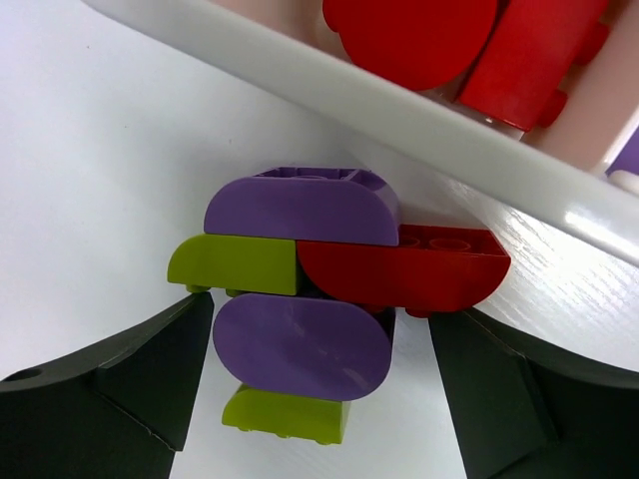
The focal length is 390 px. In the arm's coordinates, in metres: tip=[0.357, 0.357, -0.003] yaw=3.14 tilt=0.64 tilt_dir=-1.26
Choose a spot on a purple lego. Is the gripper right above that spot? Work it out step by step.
Purple lego: at (298, 346)
Spot straight below the gripper: (319, 301)
Gap right in the picture ≈ 0.000 m
Gap up in the picture ≈ -0.004 m
Picture right, in the arm's axes = (cos(yaw), sin(yaw)) = (cos(3.14), sin(3.14)) = (-1.000, 0.002)
Picture up, in the arm's axes = (-sin(yaw), cos(yaw)) = (-0.002, -1.000)
Move = gap right · picture right + gap up · picture up = 0.000 · (-1.000, 0.002) + (-0.004) · (-0.002, -1.000) = (0.000, 0.004) m
Target = tip + move = (0.357, 0.357) + (0.000, 0.004) = (0.357, 0.361) m
Distance to move = √(0.000² + 0.004²) = 0.004 m
Lined up (within 0.02 m)? 0.004 < 0.02, so yes
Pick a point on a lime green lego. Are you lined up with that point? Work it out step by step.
Lime green lego: at (254, 409)
Spot straight below the gripper: (319, 301)
Gap right in the picture ≈ -0.020 m
Gap up in the picture ≈ -0.036 m
Picture right, in the arm's axes = (cos(yaw), sin(yaw)) = (cos(3.14), sin(3.14)) = (-1.000, 0.002)
Picture up, in the arm's axes = (-sin(yaw), cos(yaw)) = (-0.002, -1.000)
Move = gap right · picture right + gap up · picture up = -0.020 · (-1.000, 0.002) + (-0.036) · (-0.002, -1.000) = (0.020, 0.036) m
Target = tip + move = (0.357, 0.357) + (0.020, 0.036) = (0.377, 0.393) m
Distance to move = √(0.020² + 0.036²) = 0.041 m
Lined up (within 0.02 m)? 0.041 ≥ 0.02, so no
